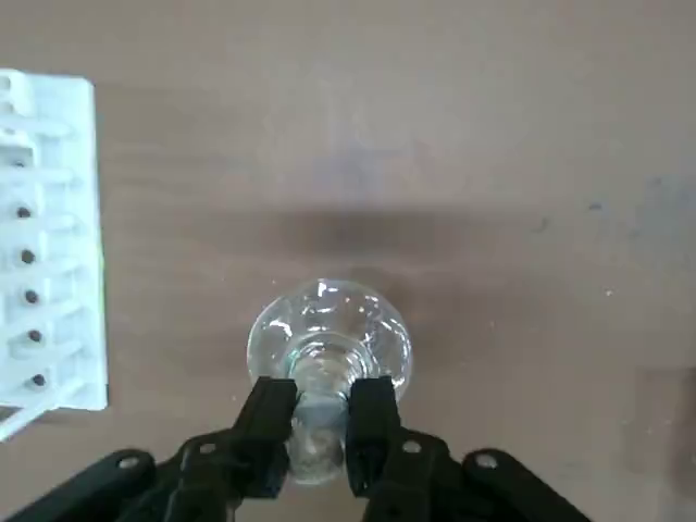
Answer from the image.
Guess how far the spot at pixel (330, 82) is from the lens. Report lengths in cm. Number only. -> 24.9
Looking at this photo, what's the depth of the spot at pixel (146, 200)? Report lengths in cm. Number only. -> 26.7
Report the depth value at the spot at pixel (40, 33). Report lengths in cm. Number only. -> 24.7
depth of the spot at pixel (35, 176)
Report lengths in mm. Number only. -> 258
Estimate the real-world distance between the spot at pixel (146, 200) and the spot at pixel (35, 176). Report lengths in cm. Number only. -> 6.7
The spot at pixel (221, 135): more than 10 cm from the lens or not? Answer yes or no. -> yes
